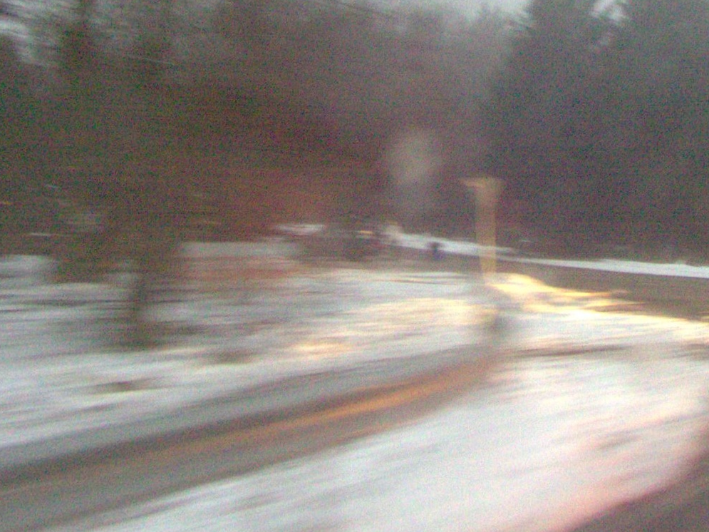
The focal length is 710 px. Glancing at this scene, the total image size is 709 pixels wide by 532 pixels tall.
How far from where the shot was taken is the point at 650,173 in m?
39.3

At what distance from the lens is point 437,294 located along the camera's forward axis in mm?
13872

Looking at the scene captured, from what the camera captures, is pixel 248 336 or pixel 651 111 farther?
pixel 651 111

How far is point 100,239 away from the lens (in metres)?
8.70

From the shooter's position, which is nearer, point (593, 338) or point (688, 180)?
point (593, 338)

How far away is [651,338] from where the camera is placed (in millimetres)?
9057

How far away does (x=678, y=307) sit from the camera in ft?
42.6

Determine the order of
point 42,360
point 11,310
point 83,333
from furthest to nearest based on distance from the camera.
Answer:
point 83,333 > point 11,310 > point 42,360

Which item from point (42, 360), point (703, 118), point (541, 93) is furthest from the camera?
point (541, 93)

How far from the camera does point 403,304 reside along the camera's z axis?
441 inches

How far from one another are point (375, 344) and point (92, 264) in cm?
344

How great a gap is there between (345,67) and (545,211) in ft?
99.4

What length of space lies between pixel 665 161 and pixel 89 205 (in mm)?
33674

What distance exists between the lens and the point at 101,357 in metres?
7.54

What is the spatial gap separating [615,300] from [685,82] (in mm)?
26507

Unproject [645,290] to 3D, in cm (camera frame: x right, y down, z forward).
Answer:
(685, 58, 1597)

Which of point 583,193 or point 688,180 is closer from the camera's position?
point 688,180

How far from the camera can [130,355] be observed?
305 inches

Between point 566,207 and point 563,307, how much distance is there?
28.8m

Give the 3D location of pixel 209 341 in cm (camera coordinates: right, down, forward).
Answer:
(-167, 84, 864)

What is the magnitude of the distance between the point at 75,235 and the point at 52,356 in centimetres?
135

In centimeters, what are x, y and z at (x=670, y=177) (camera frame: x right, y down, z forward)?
(1662, -444, 3530)

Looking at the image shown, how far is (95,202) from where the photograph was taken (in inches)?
284
